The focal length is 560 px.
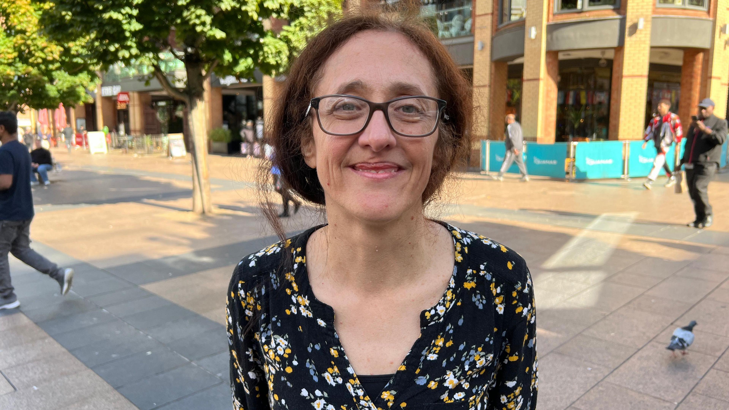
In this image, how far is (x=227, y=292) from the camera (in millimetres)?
1809

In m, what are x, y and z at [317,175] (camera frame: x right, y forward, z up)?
(-0.15, 1.81, 0.10)

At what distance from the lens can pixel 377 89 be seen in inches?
57.5

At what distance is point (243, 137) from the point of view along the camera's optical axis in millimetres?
21000

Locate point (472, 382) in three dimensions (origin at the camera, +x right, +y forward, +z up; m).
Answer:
(0.29, 1.48, -0.47)

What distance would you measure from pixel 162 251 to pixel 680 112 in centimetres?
1645

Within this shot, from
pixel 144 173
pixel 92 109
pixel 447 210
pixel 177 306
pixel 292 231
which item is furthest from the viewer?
pixel 92 109

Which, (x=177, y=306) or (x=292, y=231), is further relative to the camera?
(x=292, y=231)

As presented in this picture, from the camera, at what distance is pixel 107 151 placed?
3244 centimetres

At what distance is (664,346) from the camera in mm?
4379

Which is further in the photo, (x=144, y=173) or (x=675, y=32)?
(x=144, y=173)

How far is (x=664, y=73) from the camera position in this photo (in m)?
21.4

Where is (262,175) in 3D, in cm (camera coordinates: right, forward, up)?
(-37, 203, 11)

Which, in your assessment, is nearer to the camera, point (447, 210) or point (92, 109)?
point (447, 210)

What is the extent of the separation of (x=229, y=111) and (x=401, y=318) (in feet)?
109

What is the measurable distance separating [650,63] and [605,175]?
827 centimetres

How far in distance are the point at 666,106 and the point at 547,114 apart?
17.5 ft

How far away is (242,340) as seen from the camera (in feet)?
5.47

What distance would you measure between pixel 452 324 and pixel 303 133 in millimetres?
701

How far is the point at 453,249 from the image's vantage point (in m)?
1.69

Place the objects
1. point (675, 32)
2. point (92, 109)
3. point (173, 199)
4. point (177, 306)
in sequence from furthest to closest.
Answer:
1. point (92, 109)
2. point (675, 32)
3. point (173, 199)
4. point (177, 306)

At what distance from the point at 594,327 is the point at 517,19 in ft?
50.8

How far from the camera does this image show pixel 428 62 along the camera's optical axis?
1.59m
